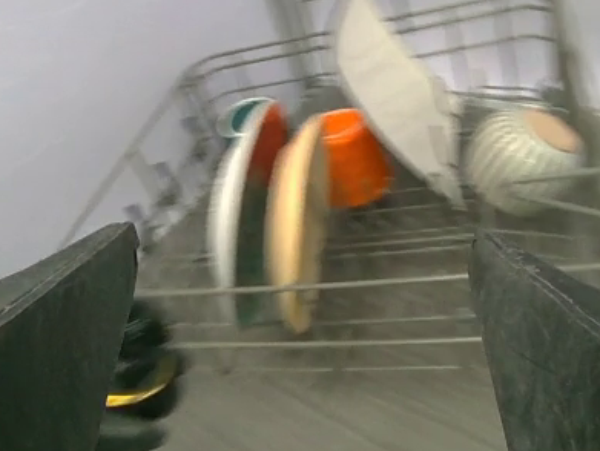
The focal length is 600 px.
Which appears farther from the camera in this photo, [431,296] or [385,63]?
[385,63]

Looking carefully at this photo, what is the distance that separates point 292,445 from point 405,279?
0.188m

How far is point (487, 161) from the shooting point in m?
0.540

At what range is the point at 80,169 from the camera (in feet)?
2.536

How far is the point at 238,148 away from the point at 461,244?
0.872 feet

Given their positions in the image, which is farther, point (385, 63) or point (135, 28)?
point (135, 28)

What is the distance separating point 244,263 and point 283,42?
56.7 centimetres

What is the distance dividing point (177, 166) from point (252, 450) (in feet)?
1.514

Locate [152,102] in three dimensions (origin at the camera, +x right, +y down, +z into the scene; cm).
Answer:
(-20.4, -17.1, 82.4)

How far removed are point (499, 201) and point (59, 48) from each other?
1.753 ft

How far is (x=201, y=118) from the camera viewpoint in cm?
83.9

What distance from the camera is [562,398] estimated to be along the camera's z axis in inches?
3.87

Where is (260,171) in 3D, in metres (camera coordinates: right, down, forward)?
(-0.033, -0.045, 0.493)

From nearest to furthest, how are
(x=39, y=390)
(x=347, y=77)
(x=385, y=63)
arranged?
1. (x=39, y=390)
2. (x=347, y=77)
3. (x=385, y=63)

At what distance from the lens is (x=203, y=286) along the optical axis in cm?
71.0

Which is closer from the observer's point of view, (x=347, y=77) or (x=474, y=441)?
(x=474, y=441)

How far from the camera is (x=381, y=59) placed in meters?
0.632

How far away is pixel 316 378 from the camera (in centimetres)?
58.0

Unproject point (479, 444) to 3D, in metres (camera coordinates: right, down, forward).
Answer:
(0.143, 0.174, 0.490)

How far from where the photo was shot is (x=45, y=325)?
103 millimetres

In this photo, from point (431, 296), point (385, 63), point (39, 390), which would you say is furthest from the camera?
point (385, 63)

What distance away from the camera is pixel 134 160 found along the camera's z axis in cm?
82.6

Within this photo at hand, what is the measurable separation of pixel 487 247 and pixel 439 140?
528mm
